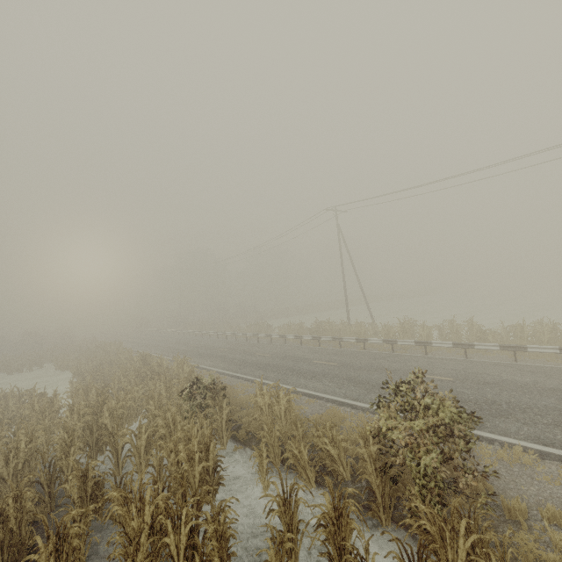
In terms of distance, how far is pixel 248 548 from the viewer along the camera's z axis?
19.0 feet

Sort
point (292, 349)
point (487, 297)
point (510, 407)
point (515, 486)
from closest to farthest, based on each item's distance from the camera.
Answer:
1. point (515, 486)
2. point (510, 407)
3. point (292, 349)
4. point (487, 297)

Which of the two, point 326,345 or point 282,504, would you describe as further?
point 326,345

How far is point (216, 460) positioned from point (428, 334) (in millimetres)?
14861

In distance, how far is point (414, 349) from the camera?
17875 mm

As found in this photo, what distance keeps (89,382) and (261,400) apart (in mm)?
10129

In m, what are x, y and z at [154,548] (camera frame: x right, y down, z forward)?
(-2.38, 5.05, 5.30)

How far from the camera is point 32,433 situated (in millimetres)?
9633

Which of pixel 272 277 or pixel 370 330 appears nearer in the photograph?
pixel 370 330

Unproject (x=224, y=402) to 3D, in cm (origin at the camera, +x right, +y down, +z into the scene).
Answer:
(-193, 415, 959)

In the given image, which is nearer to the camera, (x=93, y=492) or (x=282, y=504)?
(x=282, y=504)

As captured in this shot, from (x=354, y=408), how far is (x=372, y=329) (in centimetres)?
1328

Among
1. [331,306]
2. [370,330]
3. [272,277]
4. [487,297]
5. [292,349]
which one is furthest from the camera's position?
[272,277]

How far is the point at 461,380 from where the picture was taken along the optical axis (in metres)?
11.4

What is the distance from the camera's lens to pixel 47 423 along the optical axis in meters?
11.2

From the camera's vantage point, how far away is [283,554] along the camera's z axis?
4762 mm

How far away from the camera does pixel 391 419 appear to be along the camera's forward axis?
602cm

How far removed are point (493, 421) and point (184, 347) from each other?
26491 millimetres

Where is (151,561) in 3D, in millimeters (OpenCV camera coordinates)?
(-2429, 5261, 5270)

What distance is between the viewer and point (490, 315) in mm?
30203
